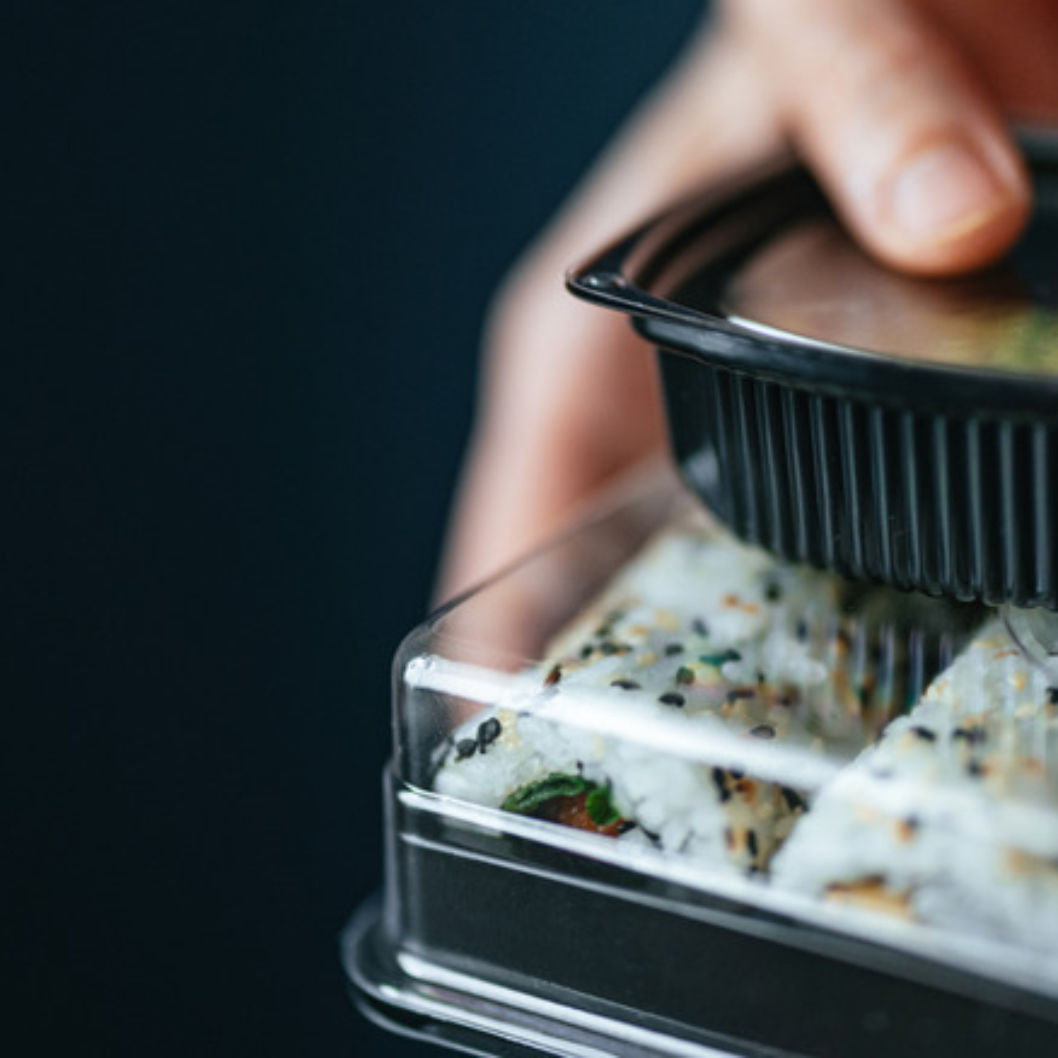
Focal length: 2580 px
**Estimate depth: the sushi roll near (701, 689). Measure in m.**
That's 0.236 m.

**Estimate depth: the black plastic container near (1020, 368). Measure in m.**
That's 0.227 m.

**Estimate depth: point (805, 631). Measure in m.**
That's 0.249 m.

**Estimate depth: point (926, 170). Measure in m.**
That's 0.267 m.

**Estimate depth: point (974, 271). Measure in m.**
That's 0.260 m.

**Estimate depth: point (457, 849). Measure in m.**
That's 0.234 m.

